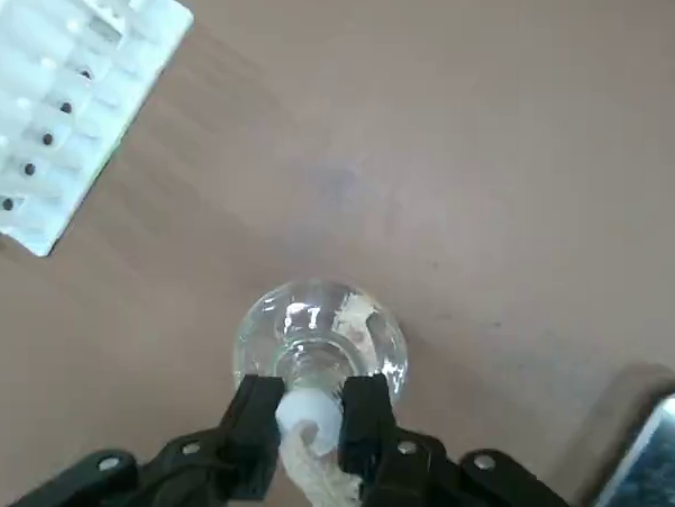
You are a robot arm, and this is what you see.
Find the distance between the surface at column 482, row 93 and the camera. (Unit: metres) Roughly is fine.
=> 0.31 m
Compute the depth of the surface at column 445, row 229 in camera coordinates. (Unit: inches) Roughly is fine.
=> 12 in
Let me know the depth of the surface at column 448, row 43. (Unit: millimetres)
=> 308 mm
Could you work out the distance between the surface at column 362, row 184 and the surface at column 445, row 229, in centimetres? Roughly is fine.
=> 7 cm
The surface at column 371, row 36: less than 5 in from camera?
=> Nope
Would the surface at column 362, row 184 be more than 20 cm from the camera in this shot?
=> Yep
